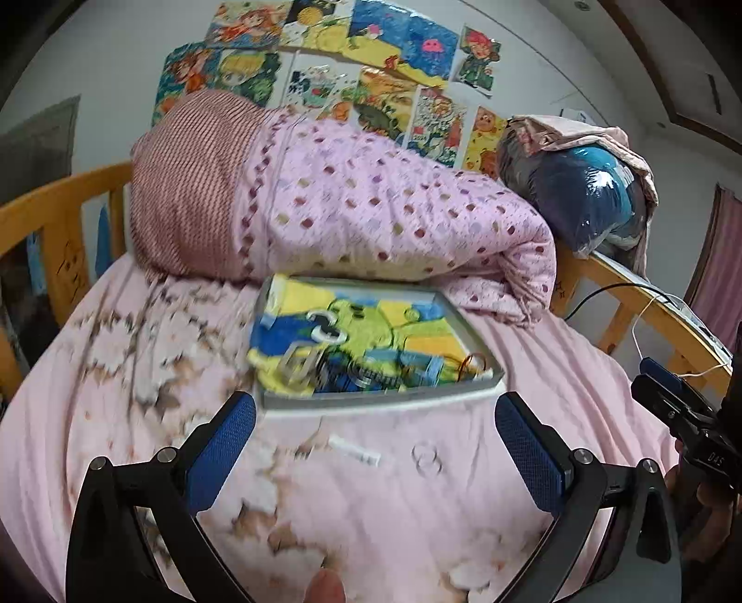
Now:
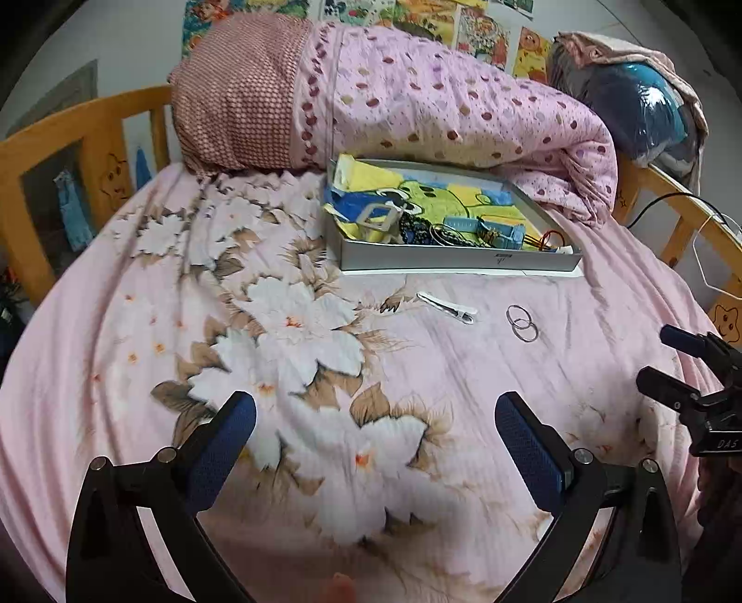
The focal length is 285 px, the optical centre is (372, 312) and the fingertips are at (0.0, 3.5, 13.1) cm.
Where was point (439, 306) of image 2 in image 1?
[346, 453]
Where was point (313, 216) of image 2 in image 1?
[243, 348]
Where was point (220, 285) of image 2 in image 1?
[162, 422]
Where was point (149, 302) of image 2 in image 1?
[105, 424]
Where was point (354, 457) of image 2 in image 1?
[269, 578]
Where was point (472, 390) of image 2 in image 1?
[366, 529]
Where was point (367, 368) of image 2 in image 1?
[280, 508]
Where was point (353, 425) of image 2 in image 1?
[269, 554]
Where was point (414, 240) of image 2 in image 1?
[329, 384]
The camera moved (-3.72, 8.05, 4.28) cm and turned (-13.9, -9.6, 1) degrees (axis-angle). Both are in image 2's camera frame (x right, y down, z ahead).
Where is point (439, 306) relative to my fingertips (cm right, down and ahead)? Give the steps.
Same point in image 1: (346, 453)
Lens distortion: too large to triangulate
Depth by eye ≈ 25.3 cm
Right of the camera = (x - centre x) * depth / focal length = (439 - 372) * 25.3 / 285 = 5.9 cm
Down from the camera = (y - centre y) * depth / focal length = (306 - 312) * 25.3 / 285 = -0.5 cm
Offset = (right, down, depth) - fingertips = (5.9, -0.5, 25.3) - (0.0, 3.5, 13.1) = (5.9, -4.0, 12.2) cm
If I closed now, would that point be between the fingertips? no
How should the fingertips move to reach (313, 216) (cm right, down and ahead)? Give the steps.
Same point in image 1: (243, 348)
Lens distortion: too large to triangulate
Depth by eye ≈ 33.3 cm
Right of the camera ≈ -7.2 cm
Down from the camera ≈ -11.8 cm
Offset = (right, down, depth) - fingertips = (-7.2, -11.8, 33.3) - (0.0, 3.5, 13.1) = (-7.2, -15.3, 20.2) cm
If I closed now, would that point be between the fingertips? no
